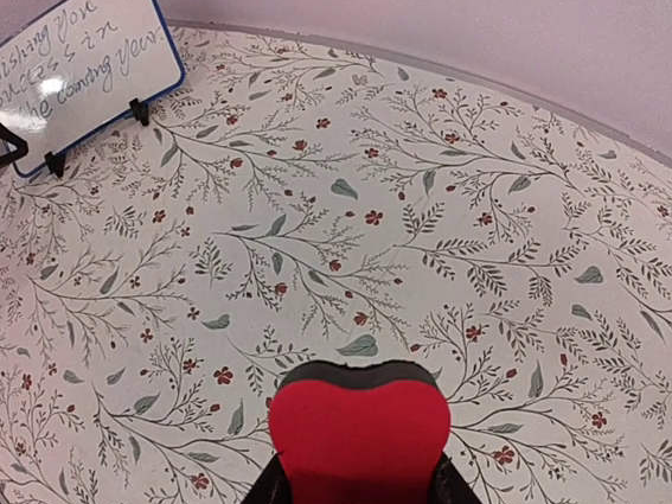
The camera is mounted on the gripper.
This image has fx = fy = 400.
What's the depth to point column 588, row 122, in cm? 41.6 cm
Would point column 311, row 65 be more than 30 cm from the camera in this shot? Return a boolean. true
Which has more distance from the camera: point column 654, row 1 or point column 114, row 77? point column 114, row 77
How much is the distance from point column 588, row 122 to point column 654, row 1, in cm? 18.0 cm
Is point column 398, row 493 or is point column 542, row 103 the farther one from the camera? point column 542, row 103
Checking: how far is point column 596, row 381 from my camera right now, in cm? 28.4 cm
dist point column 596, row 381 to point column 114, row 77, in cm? 65.8 cm
